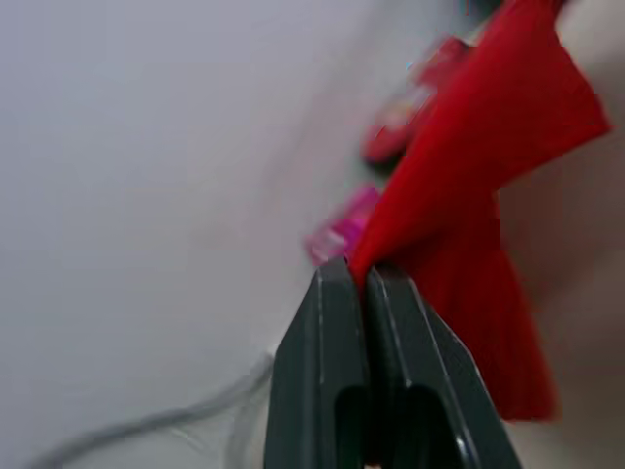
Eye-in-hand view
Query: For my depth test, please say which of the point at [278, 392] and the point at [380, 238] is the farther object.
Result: The point at [380, 238].
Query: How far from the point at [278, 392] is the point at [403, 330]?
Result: 0.02 m.
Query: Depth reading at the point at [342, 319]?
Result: 0.07 m.
